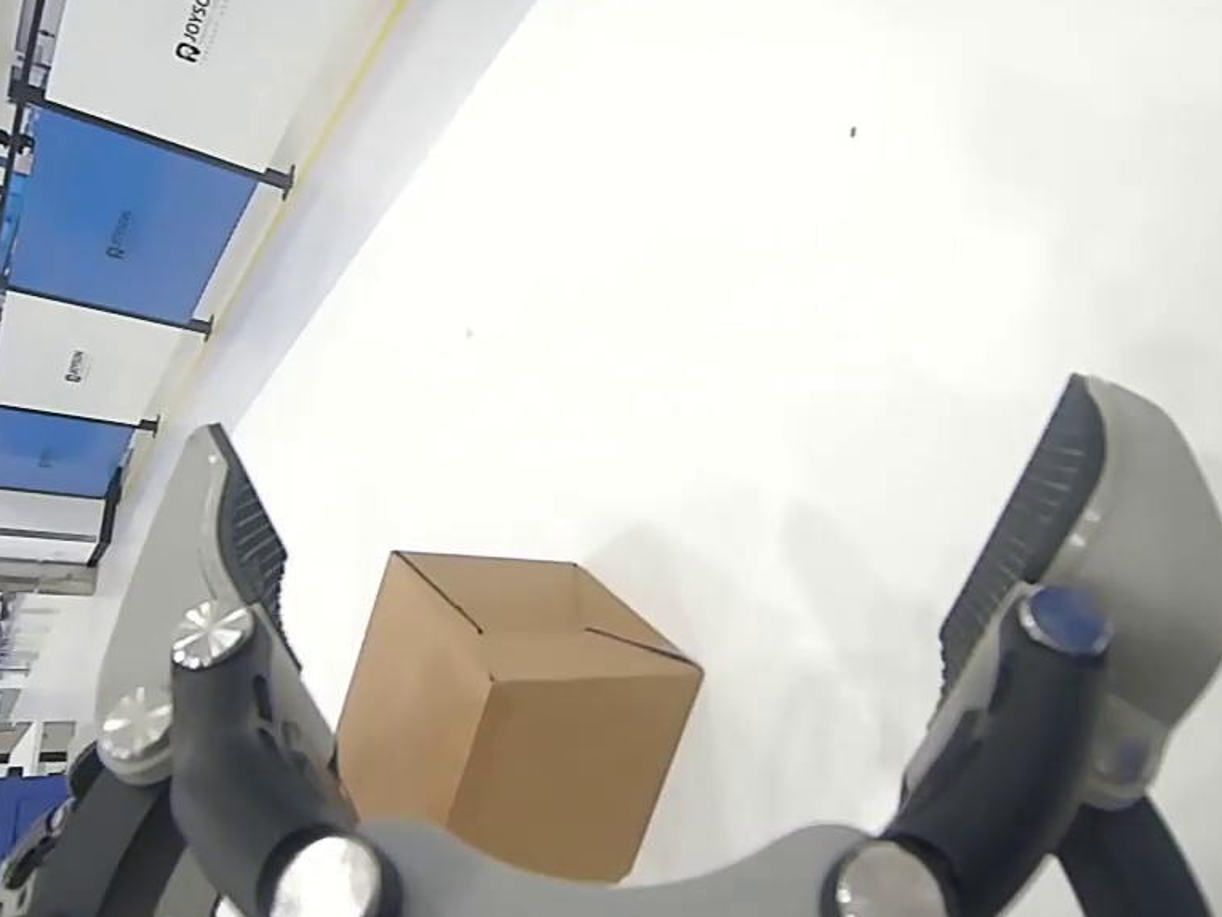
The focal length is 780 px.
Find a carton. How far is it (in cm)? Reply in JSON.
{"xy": [515, 708], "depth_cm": 21.7}
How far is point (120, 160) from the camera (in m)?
3.723
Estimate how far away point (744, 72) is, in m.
0.309
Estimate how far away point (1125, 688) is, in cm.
7.8
